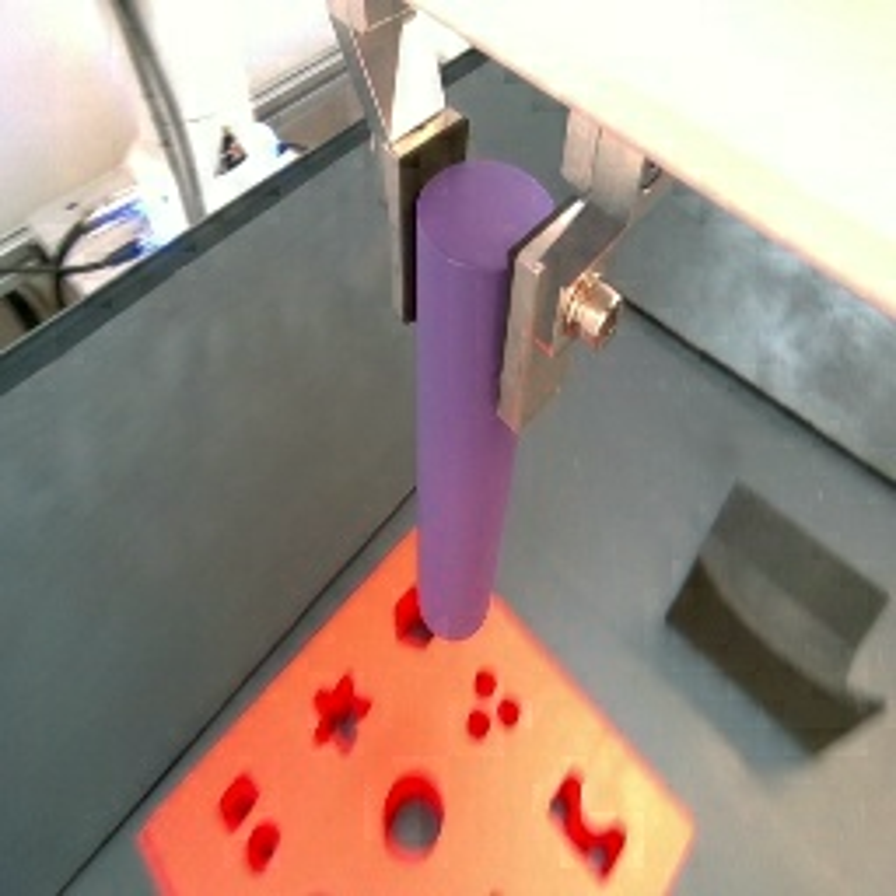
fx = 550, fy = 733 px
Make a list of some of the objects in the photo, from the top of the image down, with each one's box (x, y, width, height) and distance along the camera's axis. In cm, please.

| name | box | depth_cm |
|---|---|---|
| dark gray curved block | [668, 486, 218, 263] | 43.1 |
| red shape sorter board | [140, 536, 553, 360] | 33.5 |

